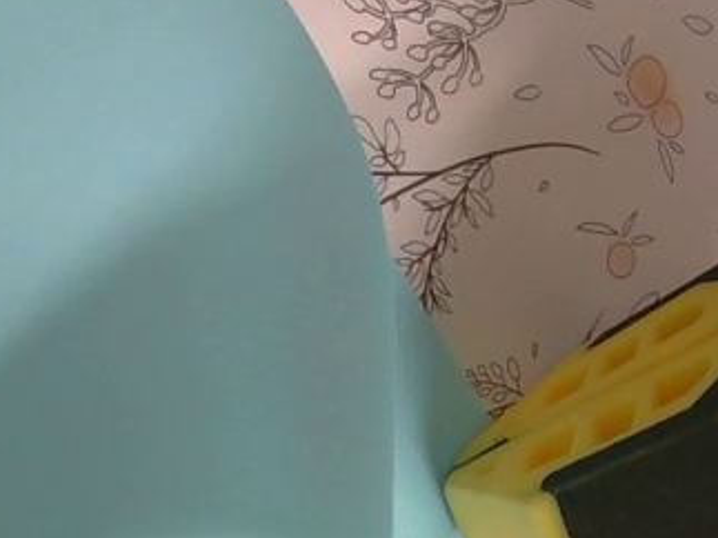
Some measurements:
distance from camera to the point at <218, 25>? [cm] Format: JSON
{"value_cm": 15.2}
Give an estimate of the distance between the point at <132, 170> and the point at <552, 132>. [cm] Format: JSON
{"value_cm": 9.0}
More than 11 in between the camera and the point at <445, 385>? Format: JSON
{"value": false}
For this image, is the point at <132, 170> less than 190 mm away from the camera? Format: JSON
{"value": true}
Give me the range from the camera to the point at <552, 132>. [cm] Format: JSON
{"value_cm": 18.5}
